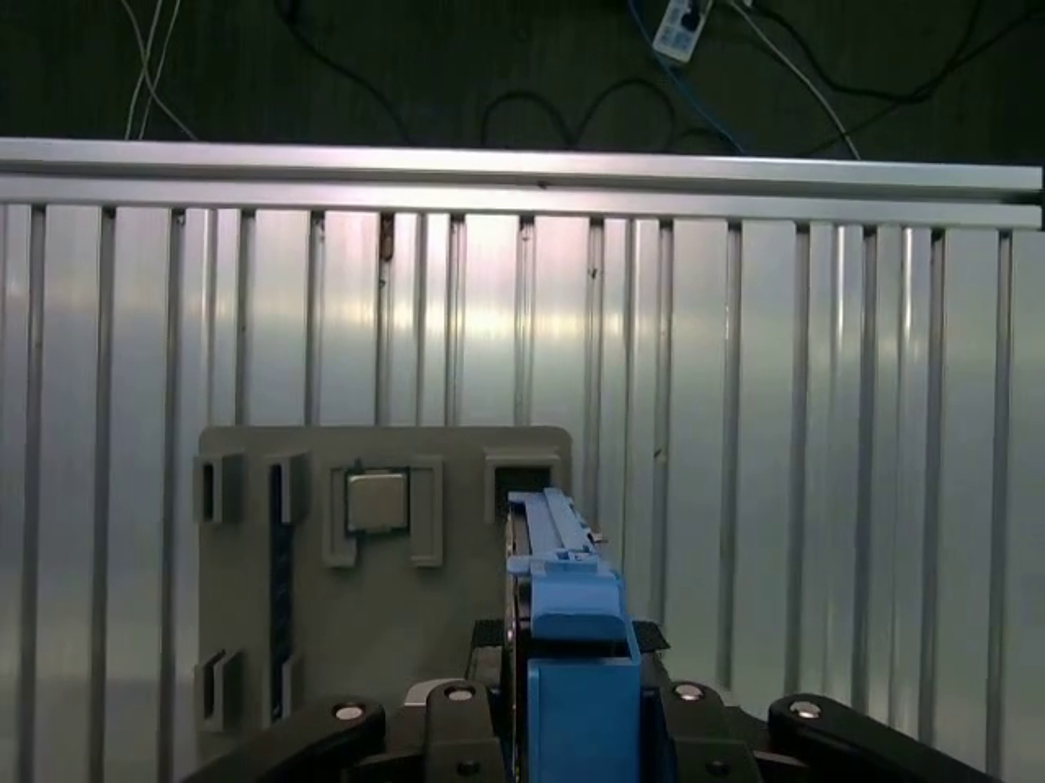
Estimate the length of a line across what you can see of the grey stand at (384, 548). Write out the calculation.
Physical size ≈ 15.4 cm
Opposite edges: (383, 427), (386, 701)
Apparent size = √((386 − 383)² + (701 − 427)²) = 274 px
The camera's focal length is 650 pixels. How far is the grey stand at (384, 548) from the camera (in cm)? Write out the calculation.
Depth = focal length × physical size ÷ apparent size = 650 × 15.4 ÷ 274 = 36.5 cm
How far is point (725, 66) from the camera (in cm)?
120.6
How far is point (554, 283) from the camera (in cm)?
36.9
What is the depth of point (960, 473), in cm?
37.1
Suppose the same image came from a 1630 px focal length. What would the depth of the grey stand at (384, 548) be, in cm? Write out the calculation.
Depth = focal length × physical size ÷ apparent size = 1630 × 15.4 ÷ 274 = 91.6 cm
